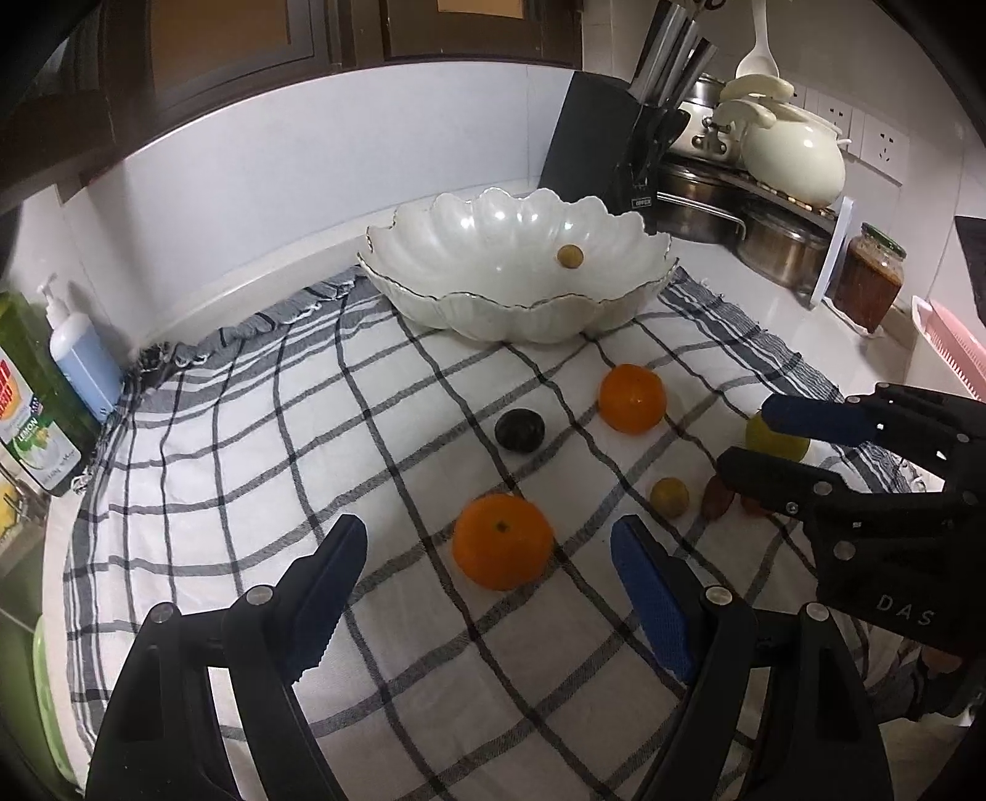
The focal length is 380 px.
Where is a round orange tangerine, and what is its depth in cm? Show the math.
Location: (501, 538)
Edges: (456, 521), (547, 563)
Apparent span = sqrt((547 - 456)^2 + (563 - 521)^2) = 100 px
Real span: about 4.5 cm
Depth = focal length * real span / apparent span = 380 * 4.5 / 100 = 17.1 cm
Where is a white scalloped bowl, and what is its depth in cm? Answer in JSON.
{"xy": [474, 268], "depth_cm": 38.1}
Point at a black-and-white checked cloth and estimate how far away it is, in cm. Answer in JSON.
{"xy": [447, 688], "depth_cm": 14.1}
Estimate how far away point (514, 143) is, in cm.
43.2
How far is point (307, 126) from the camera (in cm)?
27.6
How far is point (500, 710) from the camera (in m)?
0.133
